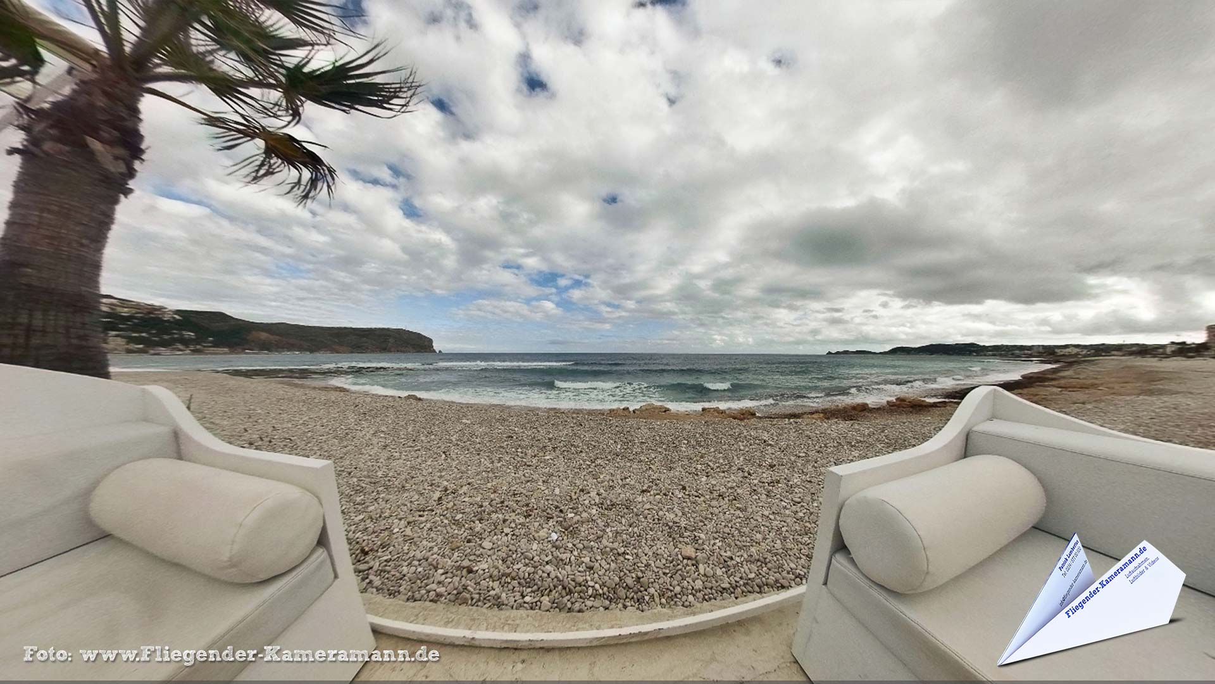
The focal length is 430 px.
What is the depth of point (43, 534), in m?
1.026
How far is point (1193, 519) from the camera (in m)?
1.001
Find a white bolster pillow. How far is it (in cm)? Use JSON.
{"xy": [208, 517], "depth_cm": 96.6}
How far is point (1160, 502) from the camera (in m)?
1.021
